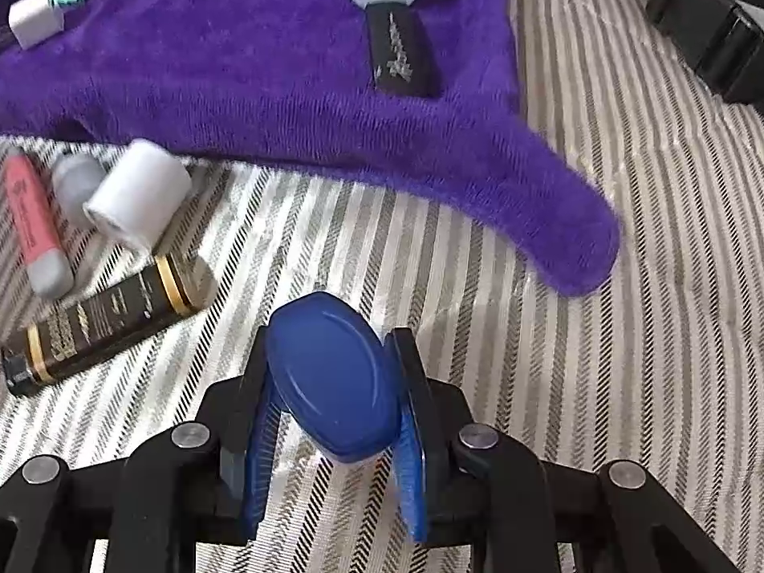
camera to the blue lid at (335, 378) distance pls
9.3 cm

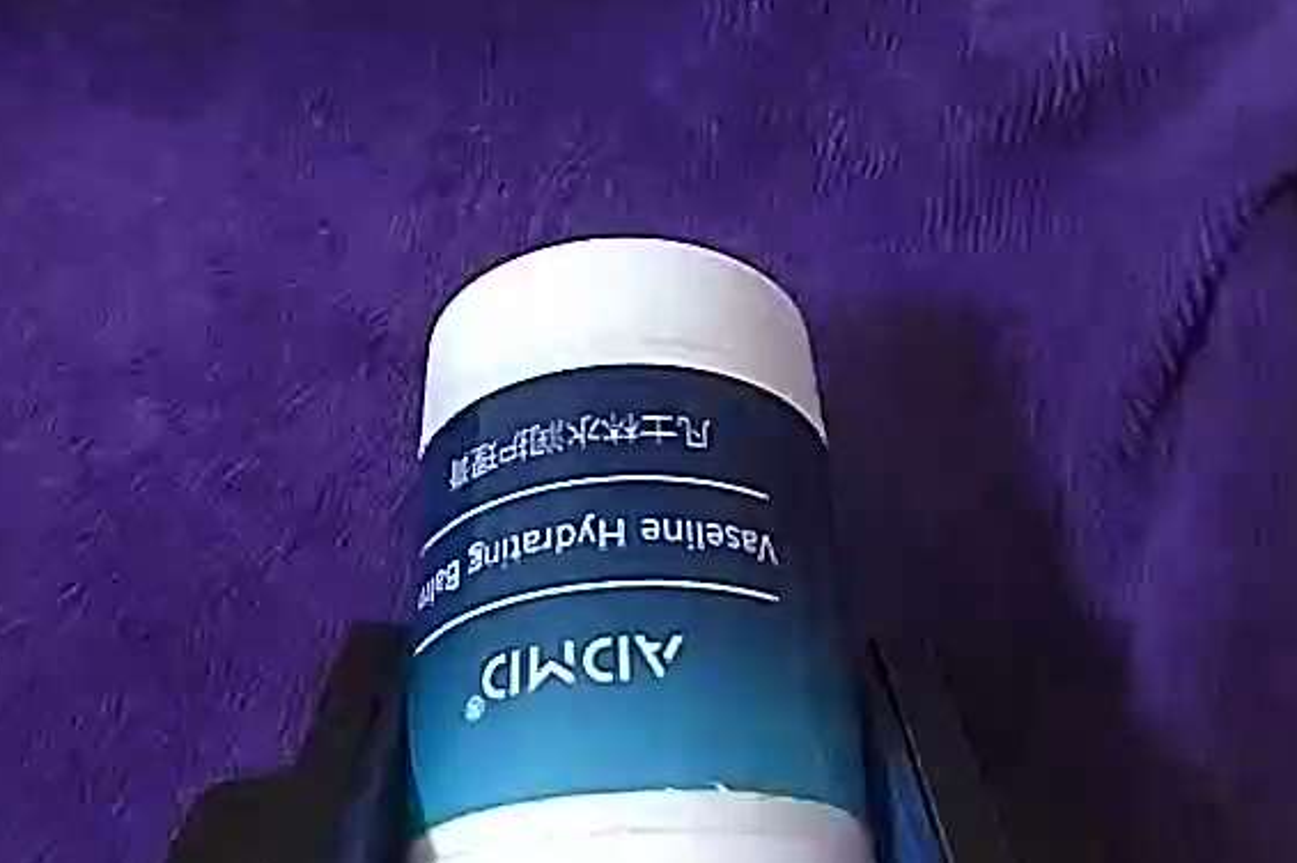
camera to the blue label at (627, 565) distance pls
9.5 cm

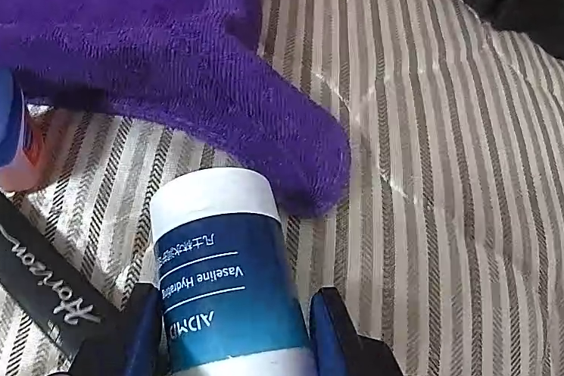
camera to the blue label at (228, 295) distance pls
10.0 cm

